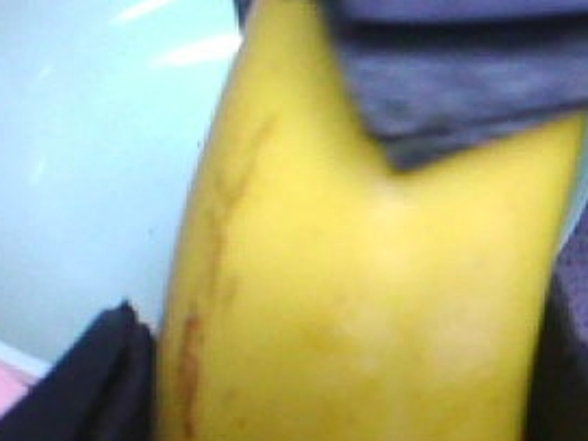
How much more distant than the point at <513, 376> is the point at <168, 116>? In millimetres, please. No need to be exact.

253

Which is further off, the point at <165, 266> or the point at <322, 83>?

point at <165, 266>

How far is the point at <42, 400> away from the point at <513, 376>? In millimetres, please. No need to be exact.

44

Given 60 mm, is the point at <42, 400> nearer the camera than that? Reply YES or NO.

NO

Compared with the point at <458, 383>, is the point at <94, 207> farther from the camera? Reply YES or NO.

YES

Please estimate how far the point at <165, 266> lies from the point at <458, 383>. In millimetres, please. No need to be exact.

238

